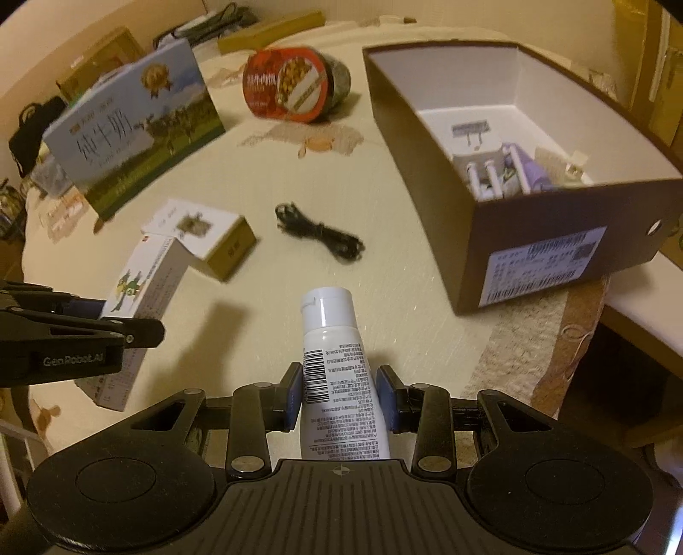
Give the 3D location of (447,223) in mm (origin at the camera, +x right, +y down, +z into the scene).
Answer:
(73, -49, 207)

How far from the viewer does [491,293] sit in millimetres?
217

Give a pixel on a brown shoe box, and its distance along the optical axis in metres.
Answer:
(534,239), 0.170 metres

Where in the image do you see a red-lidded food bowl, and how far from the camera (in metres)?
(290, 83), 0.422 metres

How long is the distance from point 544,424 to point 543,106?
1.536 ft

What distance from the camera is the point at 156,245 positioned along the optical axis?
0.650 feet

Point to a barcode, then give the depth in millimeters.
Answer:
[316, 377], 129 millimeters

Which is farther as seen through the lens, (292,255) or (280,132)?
(280,132)

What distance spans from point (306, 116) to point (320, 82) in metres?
0.066

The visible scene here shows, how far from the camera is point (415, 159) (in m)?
0.248

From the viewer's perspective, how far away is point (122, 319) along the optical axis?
15.0 cm

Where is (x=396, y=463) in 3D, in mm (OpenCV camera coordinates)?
(12, 34, 58)

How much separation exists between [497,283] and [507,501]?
18.8 centimetres

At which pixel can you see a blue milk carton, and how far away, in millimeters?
(132, 124), 377 millimeters

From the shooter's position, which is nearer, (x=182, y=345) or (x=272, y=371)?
(x=272, y=371)

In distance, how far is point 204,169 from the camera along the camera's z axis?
0.443 meters

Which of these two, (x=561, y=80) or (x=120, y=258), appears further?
(x=120, y=258)

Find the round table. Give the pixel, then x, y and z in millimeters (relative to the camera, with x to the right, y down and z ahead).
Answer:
[406, 299], at (55, 3, 261)

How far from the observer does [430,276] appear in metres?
0.268

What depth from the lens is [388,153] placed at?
1.224ft

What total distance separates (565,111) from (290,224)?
0.382 metres

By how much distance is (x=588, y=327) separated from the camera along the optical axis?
0.698ft
